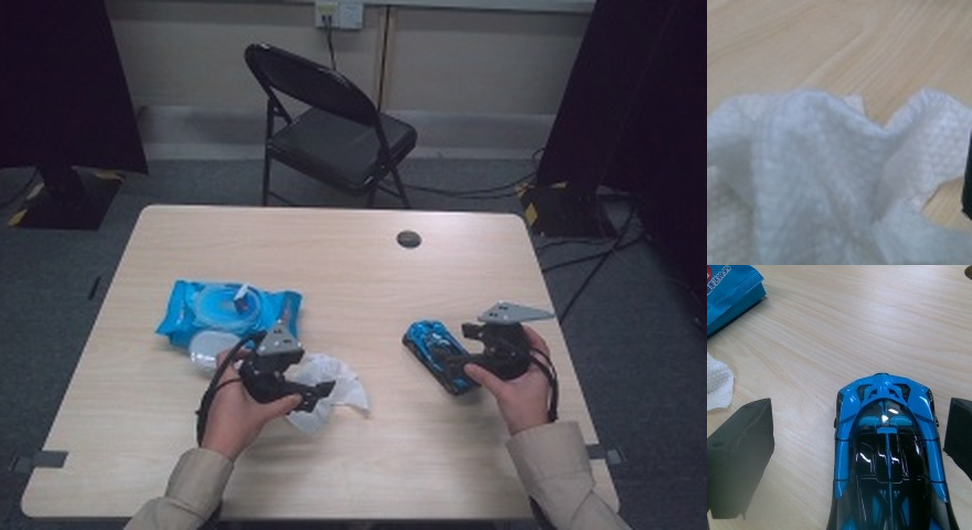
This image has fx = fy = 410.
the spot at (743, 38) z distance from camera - 0.187 m
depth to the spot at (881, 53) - 0.202 m
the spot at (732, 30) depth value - 0.188 m
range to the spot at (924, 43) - 0.211 m
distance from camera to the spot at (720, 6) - 0.195 m
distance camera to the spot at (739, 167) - 0.129 m
